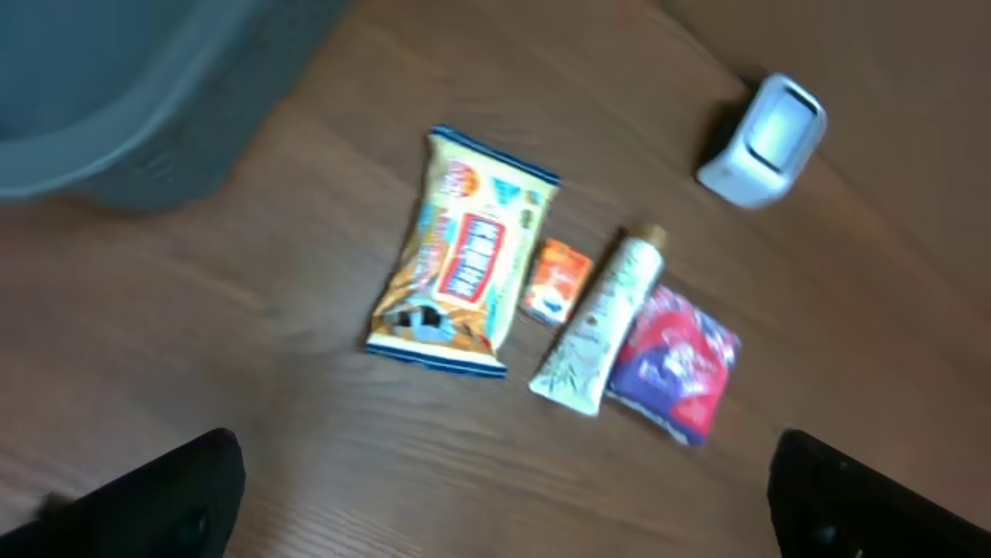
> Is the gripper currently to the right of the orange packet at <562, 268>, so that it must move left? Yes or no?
no
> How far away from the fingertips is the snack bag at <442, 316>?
384 millimetres
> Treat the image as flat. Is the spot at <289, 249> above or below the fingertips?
above
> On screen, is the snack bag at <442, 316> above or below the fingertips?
above
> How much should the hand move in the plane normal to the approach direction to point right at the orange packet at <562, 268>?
right by 65 millimetres, down by 141 millimetres
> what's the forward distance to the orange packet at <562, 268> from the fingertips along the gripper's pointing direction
392 millimetres
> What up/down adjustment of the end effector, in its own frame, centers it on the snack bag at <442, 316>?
down by 168 millimetres
